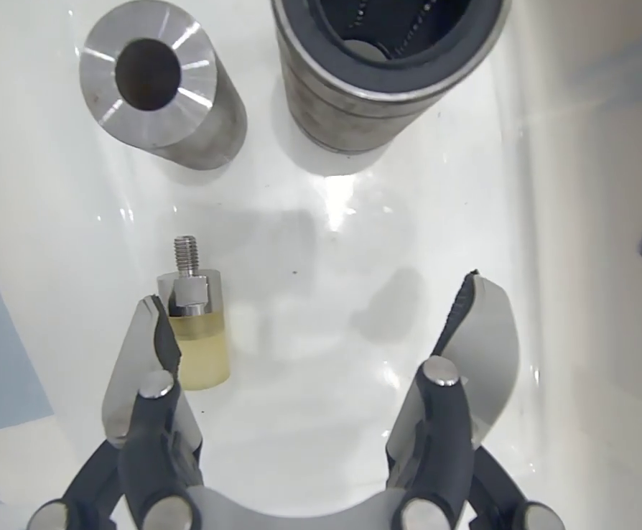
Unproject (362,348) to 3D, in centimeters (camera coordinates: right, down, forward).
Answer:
(1.7, 3.9, 15.6)

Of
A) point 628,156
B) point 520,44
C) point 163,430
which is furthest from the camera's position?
point 520,44

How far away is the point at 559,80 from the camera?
12.7cm

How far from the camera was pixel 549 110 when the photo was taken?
135 mm

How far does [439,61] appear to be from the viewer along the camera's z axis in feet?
0.24

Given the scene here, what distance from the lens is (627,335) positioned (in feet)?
0.39

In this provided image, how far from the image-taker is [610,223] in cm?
11.9

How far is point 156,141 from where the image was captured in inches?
3.63

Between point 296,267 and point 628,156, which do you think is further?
point 296,267

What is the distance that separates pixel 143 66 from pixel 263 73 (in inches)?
2.11

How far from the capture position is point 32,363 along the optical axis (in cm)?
15.3

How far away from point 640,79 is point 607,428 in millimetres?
134

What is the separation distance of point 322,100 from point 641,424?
0.523 feet

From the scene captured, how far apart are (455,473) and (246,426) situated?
0.12m

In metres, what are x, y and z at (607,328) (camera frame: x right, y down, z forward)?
(0.111, 0.024, 0.129)

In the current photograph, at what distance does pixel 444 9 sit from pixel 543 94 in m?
0.07

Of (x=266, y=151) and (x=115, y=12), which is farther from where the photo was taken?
(x=266, y=151)

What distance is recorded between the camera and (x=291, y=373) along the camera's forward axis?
0.16 metres

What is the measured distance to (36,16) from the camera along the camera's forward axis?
0.13 m

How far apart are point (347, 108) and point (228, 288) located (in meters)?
0.10

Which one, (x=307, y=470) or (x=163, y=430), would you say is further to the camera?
(x=307, y=470)

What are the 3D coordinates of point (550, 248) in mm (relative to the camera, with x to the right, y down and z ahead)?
(99, -7, 149)

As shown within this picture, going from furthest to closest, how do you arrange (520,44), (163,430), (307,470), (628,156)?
(307,470), (520,44), (628,156), (163,430)
